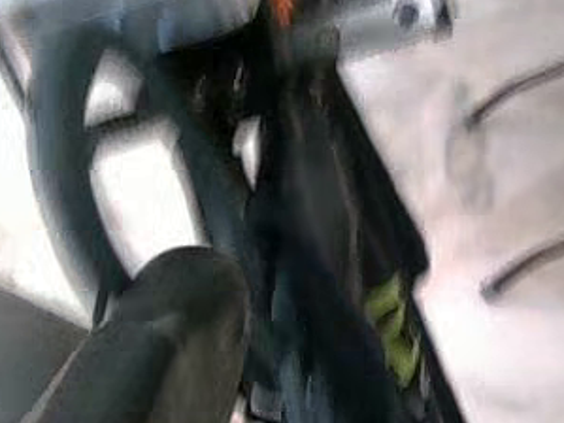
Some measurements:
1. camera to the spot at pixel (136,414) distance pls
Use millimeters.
69 mm
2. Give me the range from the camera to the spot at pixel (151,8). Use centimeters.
14.3 cm
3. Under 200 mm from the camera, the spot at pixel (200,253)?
yes
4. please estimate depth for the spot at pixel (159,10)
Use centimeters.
14.3 cm
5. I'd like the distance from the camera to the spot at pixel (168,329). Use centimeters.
7.9 cm
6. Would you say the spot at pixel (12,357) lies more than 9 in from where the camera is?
yes
